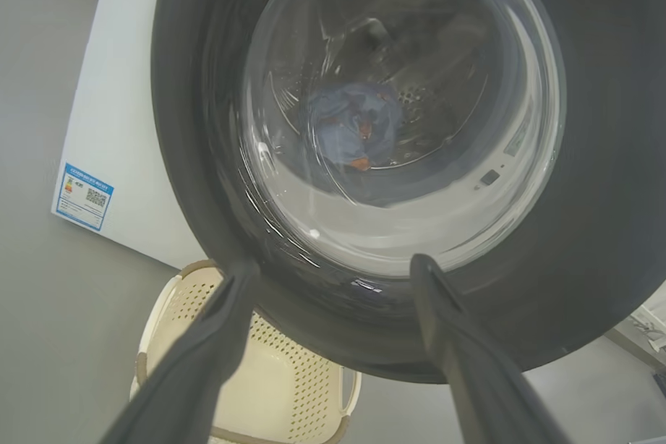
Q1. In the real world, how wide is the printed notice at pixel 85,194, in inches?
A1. It measures about 2.7 inches.

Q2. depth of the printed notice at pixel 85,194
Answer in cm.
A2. Looks like 50.0 centimetres.

